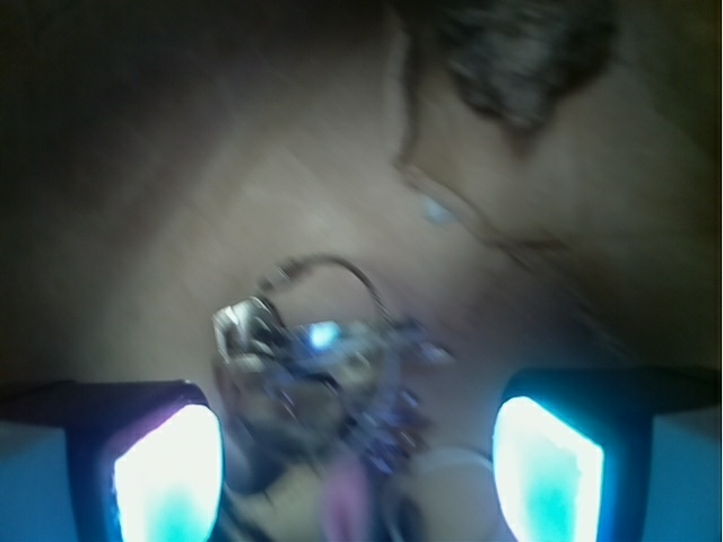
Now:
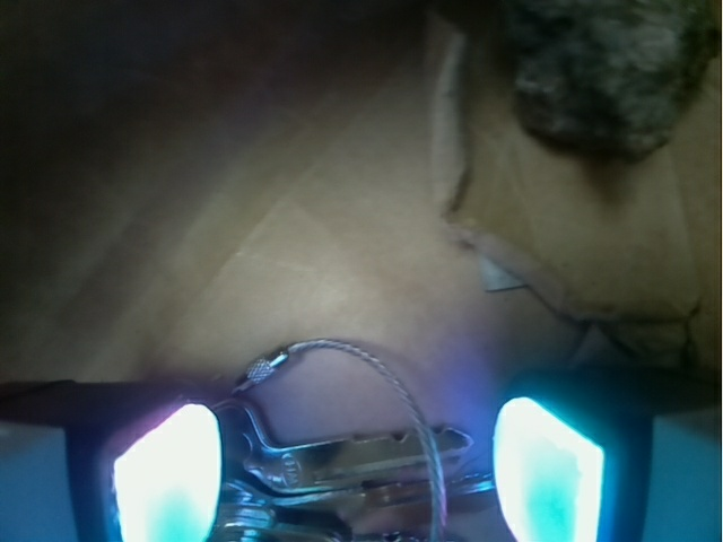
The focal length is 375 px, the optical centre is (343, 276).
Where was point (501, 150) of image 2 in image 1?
[442, 114]
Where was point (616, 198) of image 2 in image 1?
[524, 153]
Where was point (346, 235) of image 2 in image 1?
[326, 176]
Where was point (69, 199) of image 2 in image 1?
[113, 146]
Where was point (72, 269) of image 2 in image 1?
[117, 201]
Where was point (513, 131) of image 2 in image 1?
[453, 99]
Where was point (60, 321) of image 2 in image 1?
[108, 241]
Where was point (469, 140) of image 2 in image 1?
[418, 106]
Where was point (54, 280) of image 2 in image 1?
[103, 210]
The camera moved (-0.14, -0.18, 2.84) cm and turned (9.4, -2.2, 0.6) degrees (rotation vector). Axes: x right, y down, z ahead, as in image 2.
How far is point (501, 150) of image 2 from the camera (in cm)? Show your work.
Match in image 1: (442, 114)
Lens distortion: small
Without the rotation = (442, 114) rotated by (-9.4, 2.2, -0.6) degrees = (450, 180)
Parallax in x = 450 - 501 = -51 px
Pixels from centre = 450 - 343 = 107 px
Depth = (focal length * move right - pixels from centre * move ahead) / parallax = (375 * (-0.14) - 107 * 2.84) / (-51) = (-52.5 - 303.88) / (-51) = -356.38 / (-51) = 7.0 cm
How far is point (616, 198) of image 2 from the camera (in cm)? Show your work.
Match in image 1: (524, 153)
Lens distortion: too large to triangulate
Estimated depth ≈ 6.6 cm
